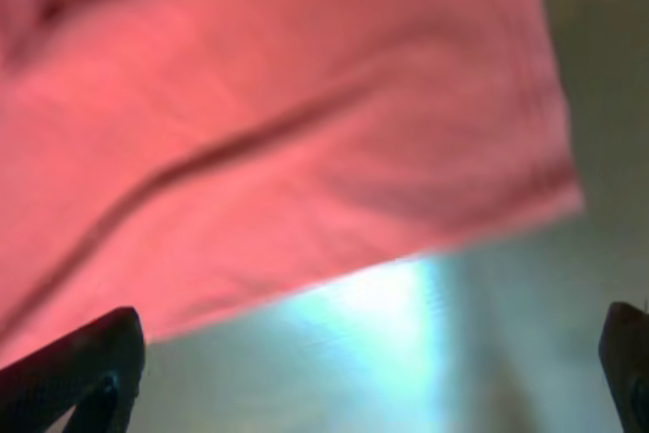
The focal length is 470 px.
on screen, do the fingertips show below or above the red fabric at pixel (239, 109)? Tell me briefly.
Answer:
In the frame, the fingertips are below the red fabric at pixel (239, 109).
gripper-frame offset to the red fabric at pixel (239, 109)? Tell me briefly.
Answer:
2.5in left, 0.2in up and 5.8in forward to get there.
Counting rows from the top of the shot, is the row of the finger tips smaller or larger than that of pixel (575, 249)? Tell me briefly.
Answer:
The row number is larger for the finger tips.
